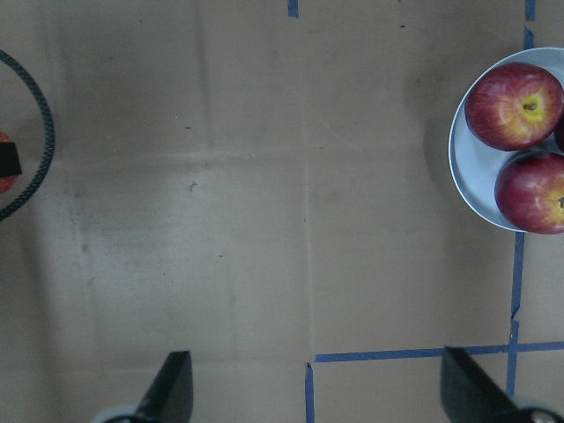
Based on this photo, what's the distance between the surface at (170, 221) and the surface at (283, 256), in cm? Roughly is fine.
13
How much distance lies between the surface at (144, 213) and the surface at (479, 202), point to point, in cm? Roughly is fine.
36
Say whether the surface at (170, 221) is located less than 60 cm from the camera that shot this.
Yep
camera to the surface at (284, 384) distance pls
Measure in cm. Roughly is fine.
48
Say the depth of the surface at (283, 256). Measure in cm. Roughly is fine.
45
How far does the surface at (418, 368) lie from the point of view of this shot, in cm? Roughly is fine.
48
